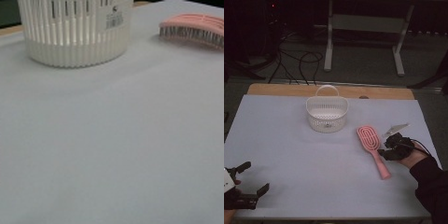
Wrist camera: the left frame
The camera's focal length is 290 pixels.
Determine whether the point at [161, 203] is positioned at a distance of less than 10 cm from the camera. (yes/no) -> no
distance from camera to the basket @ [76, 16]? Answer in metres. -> 0.322 m
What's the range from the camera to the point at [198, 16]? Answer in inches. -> 17.9 in
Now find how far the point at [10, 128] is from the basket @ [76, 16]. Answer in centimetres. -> 15.2 cm
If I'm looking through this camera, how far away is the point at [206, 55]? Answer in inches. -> 16.2 in
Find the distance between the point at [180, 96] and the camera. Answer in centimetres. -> 31.2 cm
